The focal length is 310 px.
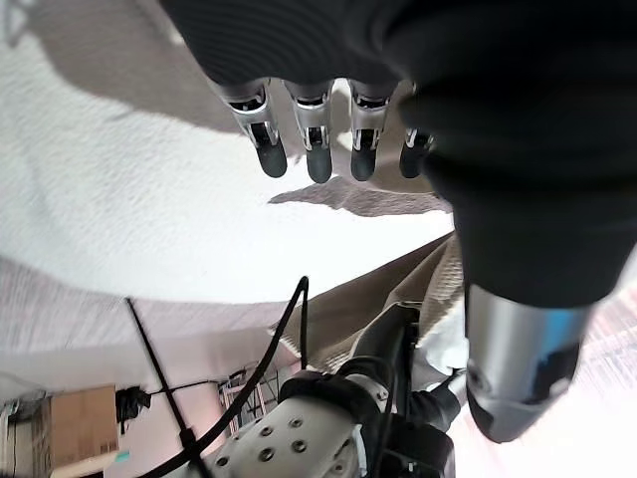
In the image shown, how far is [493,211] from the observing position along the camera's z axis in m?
0.066

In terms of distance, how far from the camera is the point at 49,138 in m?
0.198

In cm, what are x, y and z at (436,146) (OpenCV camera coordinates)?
(2.5, -2.5, 7.0)

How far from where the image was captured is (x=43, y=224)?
0.254 metres

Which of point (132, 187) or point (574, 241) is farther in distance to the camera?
point (132, 187)

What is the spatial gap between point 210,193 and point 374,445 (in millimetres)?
239

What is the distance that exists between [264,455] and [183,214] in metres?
0.224

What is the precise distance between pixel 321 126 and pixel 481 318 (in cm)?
11.4

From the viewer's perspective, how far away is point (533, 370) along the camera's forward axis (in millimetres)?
91

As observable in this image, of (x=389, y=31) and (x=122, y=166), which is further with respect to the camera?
(x=122, y=166)

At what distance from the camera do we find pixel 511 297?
0.078m

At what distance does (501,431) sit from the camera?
0.384 ft

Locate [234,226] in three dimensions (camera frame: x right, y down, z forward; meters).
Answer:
(-0.100, -0.033, 0.336)

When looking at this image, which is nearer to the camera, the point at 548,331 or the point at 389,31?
the point at 389,31

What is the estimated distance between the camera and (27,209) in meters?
0.236

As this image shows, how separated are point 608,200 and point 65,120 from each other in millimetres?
264

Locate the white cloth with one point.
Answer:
[120,220]

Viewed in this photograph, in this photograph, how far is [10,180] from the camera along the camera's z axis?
212 mm
